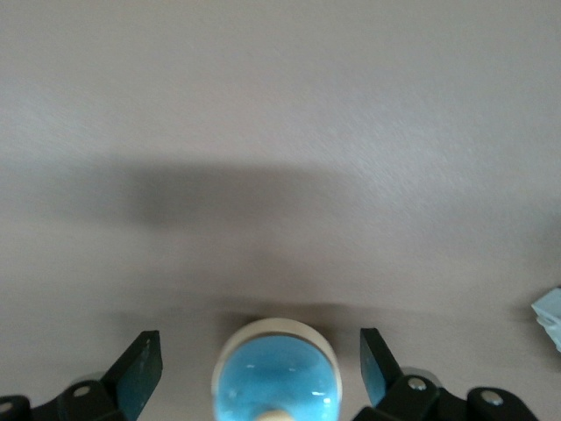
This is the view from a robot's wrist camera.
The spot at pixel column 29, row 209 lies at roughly 17.1 cm from the camera.
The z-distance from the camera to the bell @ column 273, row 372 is 14.2 cm.
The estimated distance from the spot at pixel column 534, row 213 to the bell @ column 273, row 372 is 14.3 cm.
